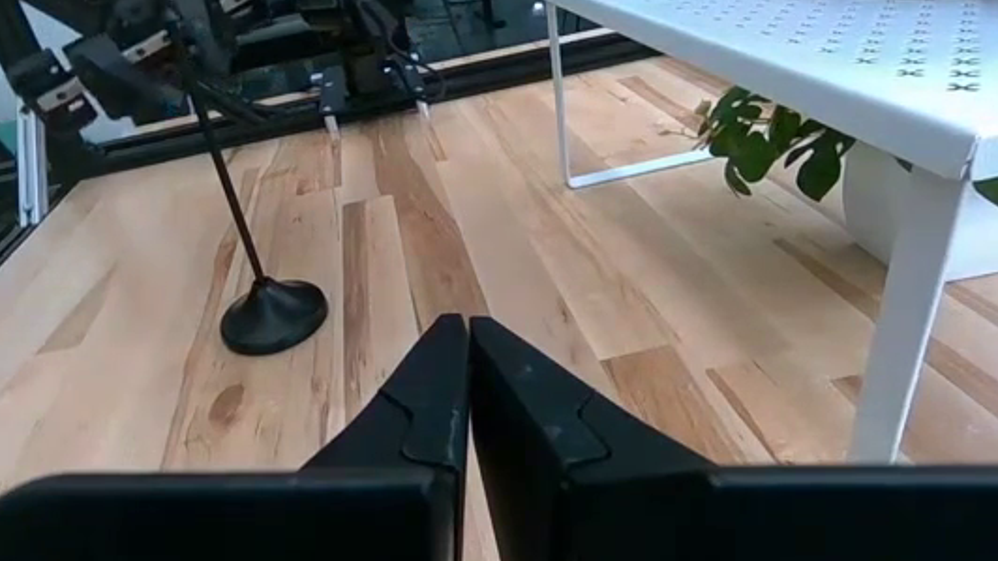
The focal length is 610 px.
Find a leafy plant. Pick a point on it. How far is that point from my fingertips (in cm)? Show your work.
Where the fingertips would meet: at (473, 338), depth ≈ 10.9 cm
Leafy plant: at (771, 139), depth ≈ 34.1 cm
Ahead = object depth - fingertip depth = 34.1 - 10.9 = 23.2 cm
Right of the fingertips ≈ 19.1 cm
Down from the fingertips ≈ -7.2 cm
Distance = √(ahead² + right² + down²) = √(23.2² + 19.1² + (-7.2)²) = 30.9 cm
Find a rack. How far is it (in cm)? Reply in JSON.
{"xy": [856, 45], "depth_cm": 20.2}
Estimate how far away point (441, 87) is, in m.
0.720
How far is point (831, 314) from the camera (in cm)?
31.6
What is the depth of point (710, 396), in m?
0.285
